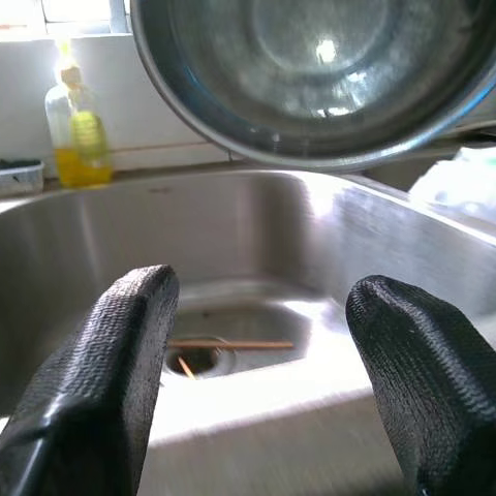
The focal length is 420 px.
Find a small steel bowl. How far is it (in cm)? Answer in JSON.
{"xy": [341, 85], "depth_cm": 19.1}
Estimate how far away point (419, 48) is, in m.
0.175
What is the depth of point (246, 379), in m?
0.168
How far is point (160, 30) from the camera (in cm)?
17.9
